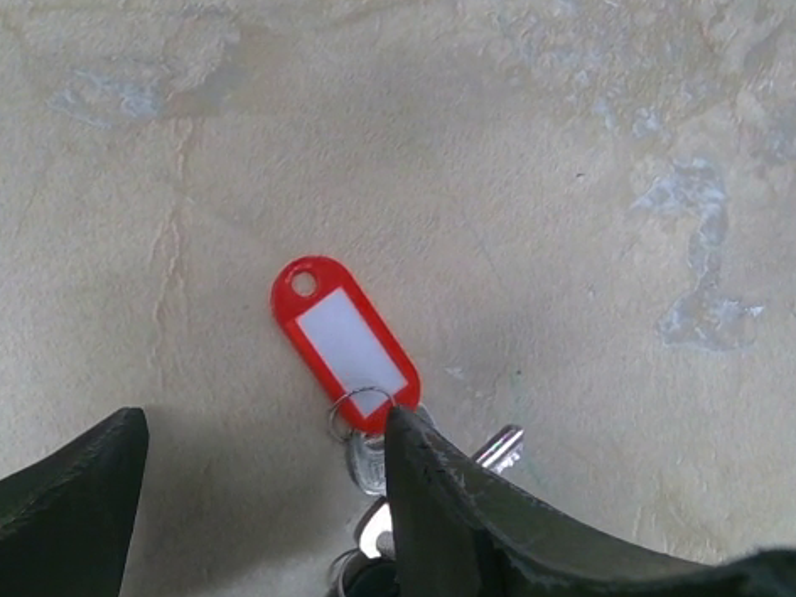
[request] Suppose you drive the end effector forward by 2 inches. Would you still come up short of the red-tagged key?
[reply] No.
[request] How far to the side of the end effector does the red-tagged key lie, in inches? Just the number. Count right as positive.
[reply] 0.5
